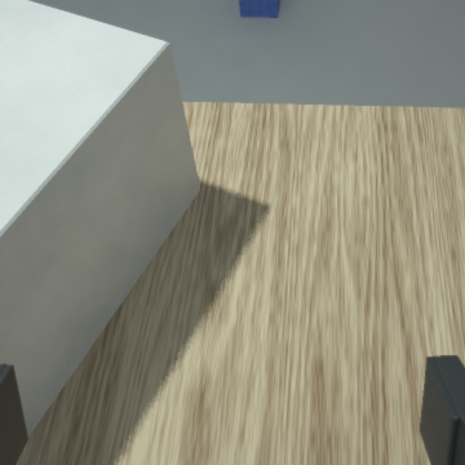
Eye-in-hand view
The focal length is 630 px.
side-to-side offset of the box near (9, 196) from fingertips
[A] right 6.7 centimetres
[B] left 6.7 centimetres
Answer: [B] left 6.7 centimetres
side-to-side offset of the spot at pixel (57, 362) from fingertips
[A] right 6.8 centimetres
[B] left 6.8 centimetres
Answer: [B] left 6.8 centimetres
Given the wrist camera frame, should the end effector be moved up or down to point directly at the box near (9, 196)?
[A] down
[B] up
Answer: [B] up
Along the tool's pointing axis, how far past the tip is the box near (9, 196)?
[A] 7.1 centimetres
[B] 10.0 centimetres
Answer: [A] 7.1 centimetres
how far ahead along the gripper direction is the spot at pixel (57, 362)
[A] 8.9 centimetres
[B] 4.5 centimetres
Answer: [A] 8.9 centimetres
